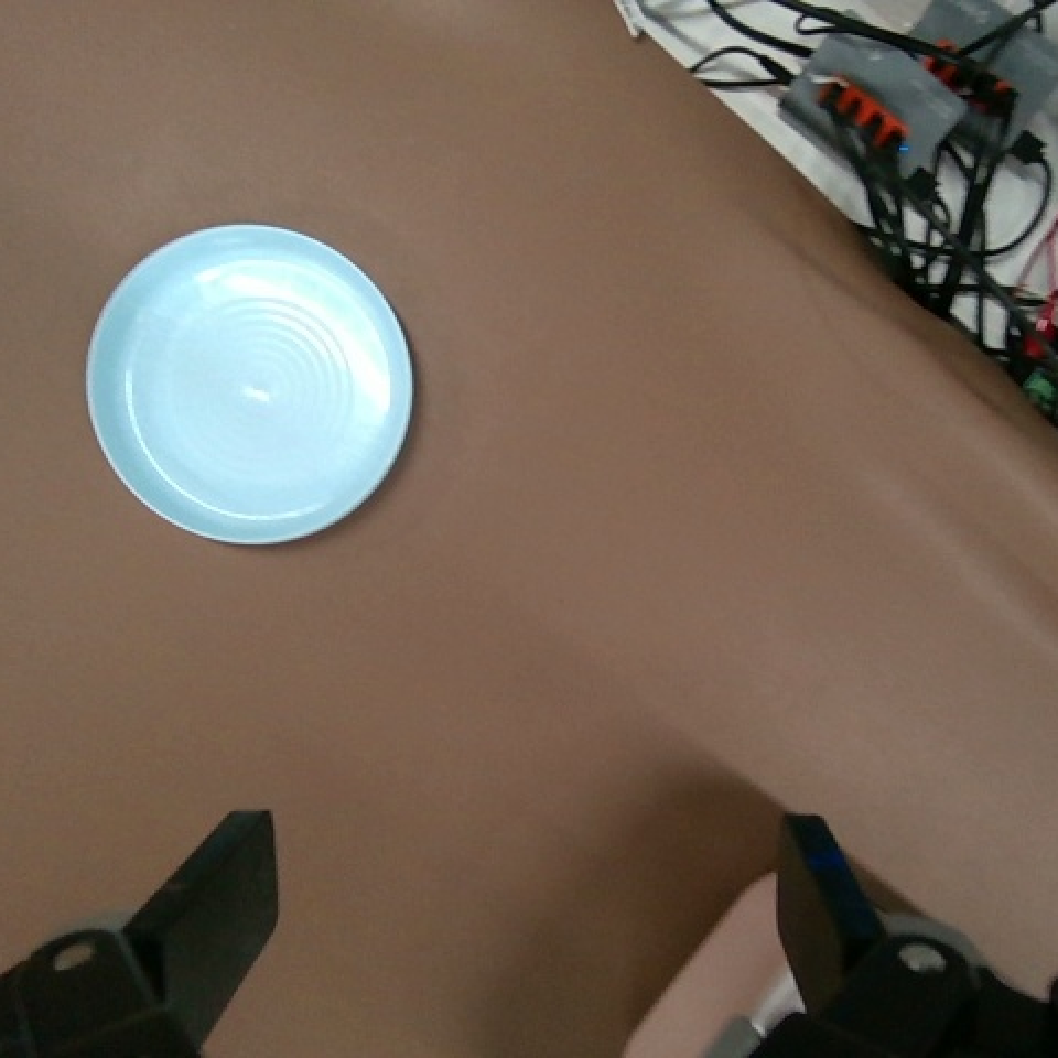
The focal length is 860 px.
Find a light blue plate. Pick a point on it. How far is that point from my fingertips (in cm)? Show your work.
Where the fingertips would meet: pixel (526, 861), depth: about 16.4 cm
Light blue plate: pixel (247, 358), depth: about 50.9 cm
Forward = object depth - fingertip depth = 50.9 - 16.4 = 34.5 cm
Right of the fingertips: about -18.8 cm
Down from the fingertips: about -17.0 cm
Total distance = sqrt(forward^2 + right^2 + down^2) = sqrt(34.5^2 + (-18.8)^2 + (-17.0)^2) = 42.8 cm
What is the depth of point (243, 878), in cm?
13.7
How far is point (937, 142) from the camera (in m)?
0.51
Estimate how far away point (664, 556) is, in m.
0.54
